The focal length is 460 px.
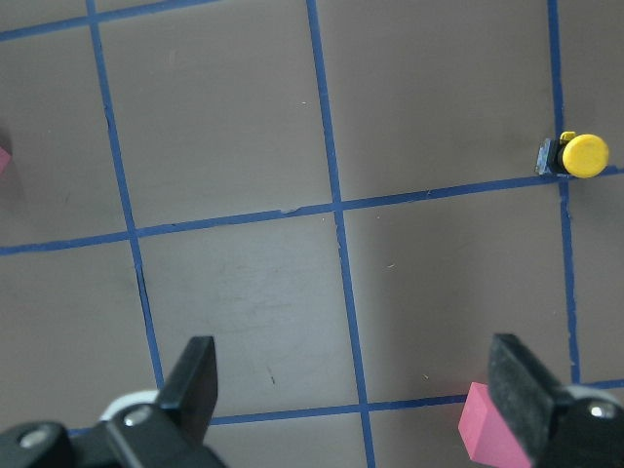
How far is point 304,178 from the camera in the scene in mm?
497

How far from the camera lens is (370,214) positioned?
497mm

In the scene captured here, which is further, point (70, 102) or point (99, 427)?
point (70, 102)

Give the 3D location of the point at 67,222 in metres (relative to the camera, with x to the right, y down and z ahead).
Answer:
(-0.291, -0.011, 0.525)

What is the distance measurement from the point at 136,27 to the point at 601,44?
1.582 feet

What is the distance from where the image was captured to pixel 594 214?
0.479 metres

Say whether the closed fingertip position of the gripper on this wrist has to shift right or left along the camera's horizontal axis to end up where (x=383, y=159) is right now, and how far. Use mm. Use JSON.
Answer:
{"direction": "right", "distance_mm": 56}

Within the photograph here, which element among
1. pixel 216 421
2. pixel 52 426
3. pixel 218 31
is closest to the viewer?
pixel 52 426

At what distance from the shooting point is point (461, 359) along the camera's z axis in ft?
1.681

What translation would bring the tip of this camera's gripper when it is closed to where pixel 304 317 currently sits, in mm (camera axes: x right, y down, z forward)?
(-29, 58, 361)

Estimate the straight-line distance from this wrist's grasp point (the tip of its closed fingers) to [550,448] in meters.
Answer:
0.082

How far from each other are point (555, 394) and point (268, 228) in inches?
16.47

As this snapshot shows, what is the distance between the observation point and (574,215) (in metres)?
0.481

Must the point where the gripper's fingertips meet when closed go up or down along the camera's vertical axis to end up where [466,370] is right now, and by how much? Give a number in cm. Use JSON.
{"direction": "down", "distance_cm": 11.7}

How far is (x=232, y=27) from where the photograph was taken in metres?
0.480

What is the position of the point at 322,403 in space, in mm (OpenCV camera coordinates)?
(2, 200, 533)

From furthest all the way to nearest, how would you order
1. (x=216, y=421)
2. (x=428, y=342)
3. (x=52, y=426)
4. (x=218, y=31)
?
1. (x=216, y=421)
2. (x=428, y=342)
3. (x=218, y=31)
4. (x=52, y=426)

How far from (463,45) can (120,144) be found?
15.09 inches

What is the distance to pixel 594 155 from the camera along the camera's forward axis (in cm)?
39.9

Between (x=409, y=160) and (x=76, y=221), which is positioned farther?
(x=76, y=221)

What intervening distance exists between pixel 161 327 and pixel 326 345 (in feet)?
0.639

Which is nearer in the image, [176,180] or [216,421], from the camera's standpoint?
[176,180]

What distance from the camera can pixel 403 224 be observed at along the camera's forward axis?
0.496 meters

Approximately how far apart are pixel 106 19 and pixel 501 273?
1.663 ft

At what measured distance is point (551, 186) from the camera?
1.569 ft

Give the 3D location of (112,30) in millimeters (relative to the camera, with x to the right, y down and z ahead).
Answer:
(-224, -218, 489)

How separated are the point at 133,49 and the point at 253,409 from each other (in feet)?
1.411
